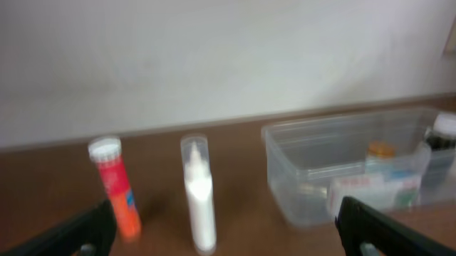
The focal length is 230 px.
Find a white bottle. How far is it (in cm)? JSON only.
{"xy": [201, 205], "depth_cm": 25.1}
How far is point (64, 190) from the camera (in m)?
0.415
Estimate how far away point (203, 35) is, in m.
0.555
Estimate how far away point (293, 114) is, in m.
0.673
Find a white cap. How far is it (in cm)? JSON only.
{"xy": [105, 148], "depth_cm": 26.0}
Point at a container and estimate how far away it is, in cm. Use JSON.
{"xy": [317, 146], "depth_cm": 40.1}
